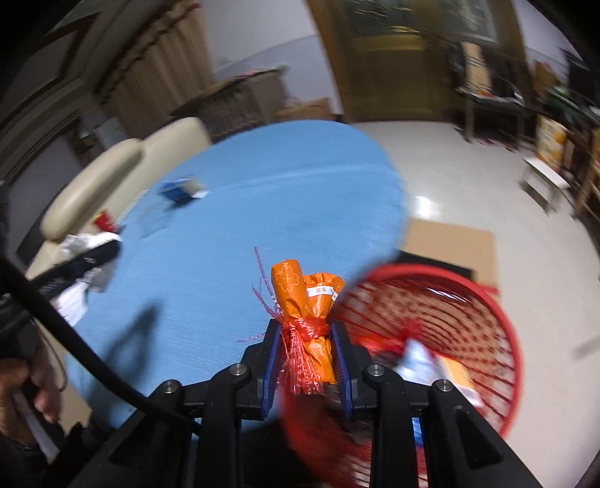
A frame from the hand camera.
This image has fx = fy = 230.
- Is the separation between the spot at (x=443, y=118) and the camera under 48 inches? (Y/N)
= N
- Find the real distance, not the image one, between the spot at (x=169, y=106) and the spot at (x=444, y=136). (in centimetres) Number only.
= 358.0
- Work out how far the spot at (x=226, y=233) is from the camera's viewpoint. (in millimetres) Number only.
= 298
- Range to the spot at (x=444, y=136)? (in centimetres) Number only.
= 155.4
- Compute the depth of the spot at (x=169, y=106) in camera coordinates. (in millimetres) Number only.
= 2395
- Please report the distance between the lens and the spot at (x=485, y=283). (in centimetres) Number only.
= 31.0
